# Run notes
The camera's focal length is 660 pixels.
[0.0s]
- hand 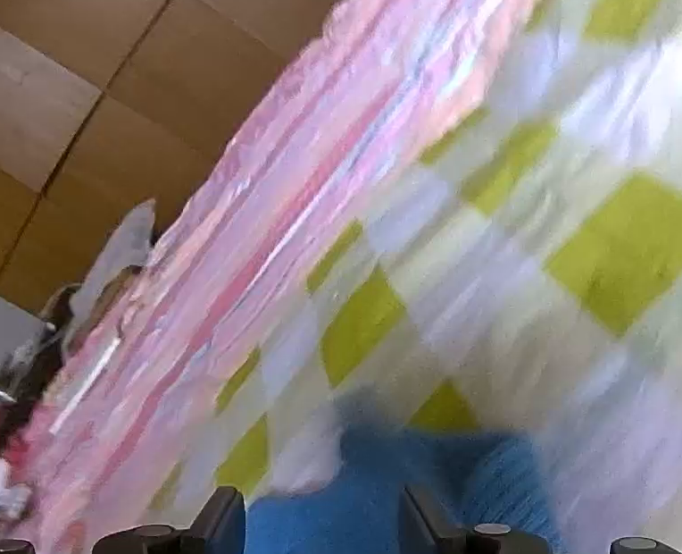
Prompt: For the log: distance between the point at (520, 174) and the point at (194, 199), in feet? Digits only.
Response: 2.9

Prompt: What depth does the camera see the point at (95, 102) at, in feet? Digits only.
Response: 6.7

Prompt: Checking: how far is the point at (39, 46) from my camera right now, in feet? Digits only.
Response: 6.4

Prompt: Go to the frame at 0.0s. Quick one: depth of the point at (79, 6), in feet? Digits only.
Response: 6.3

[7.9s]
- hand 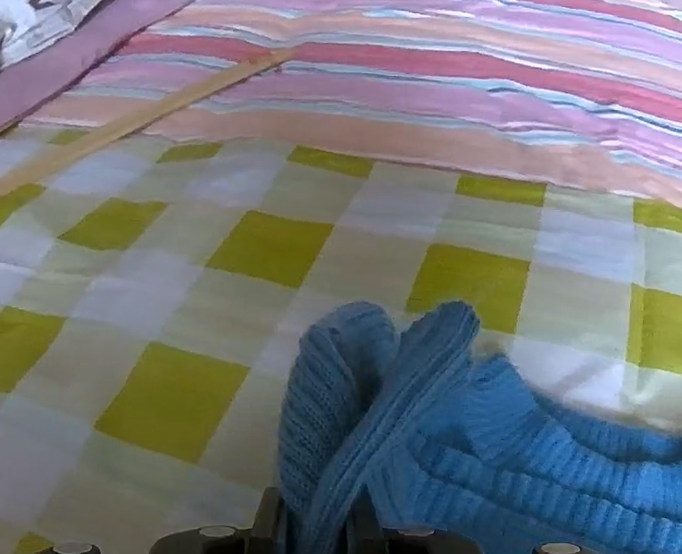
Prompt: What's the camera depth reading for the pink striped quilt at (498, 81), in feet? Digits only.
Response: 1.7

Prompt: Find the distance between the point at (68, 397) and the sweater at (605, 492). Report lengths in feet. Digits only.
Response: 0.8

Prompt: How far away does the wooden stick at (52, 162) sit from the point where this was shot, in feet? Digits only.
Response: 1.6

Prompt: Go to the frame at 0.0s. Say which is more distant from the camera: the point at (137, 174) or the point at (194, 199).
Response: point at (137, 174)

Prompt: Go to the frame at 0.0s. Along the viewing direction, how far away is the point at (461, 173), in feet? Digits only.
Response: 1.2

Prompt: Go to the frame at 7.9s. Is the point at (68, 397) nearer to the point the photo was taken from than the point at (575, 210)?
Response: yep

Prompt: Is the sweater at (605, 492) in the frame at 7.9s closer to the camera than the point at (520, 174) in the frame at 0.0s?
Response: yep

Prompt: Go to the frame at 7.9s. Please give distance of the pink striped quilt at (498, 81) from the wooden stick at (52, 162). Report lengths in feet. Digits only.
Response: 1.2

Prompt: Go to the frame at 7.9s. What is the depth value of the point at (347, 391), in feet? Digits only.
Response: 0.5

